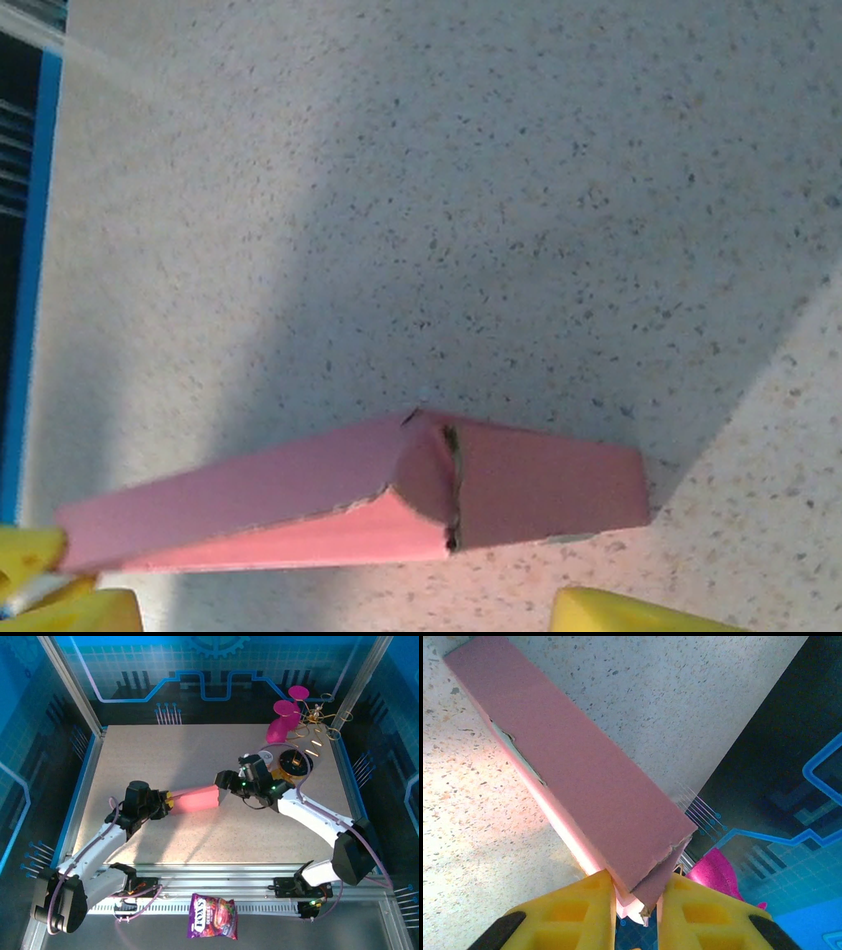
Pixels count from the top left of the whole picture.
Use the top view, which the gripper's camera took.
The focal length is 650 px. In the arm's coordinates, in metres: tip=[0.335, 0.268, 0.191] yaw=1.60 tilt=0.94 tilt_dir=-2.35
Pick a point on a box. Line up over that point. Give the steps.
Box: pixel (349, 498)
Where the gripper would land: (703, 544)
Offset right in the picture ≈ -0.032 m
Offset up in the picture ≈ 0.017 m
Picture right, in the arm's axes = (cos(yaw), sin(yaw)) = (cos(1.60), sin(1.60)) = (-0.029, 1.000)
Picture up, in the arm's axes = (-sin(yaw), cos(yaw)) = (-1.000, -0.029)
Move = offset right * picture right + offset up * picture up = -0.032 * (-0.029, 1.000) + 0.017 * (-1.000, -0.029) = (-0.016, -0.032) m
New position = tip + move = (0.335, 0.268) + (-0.016, -0.032) = (0.319, 0.236) m
Length of the move = sqrt((-0.016)^2 + (-0.032)^2) = 0.036 m
Lined up before the move (within 0.02 m)? 0.036 >= 0.02, so no
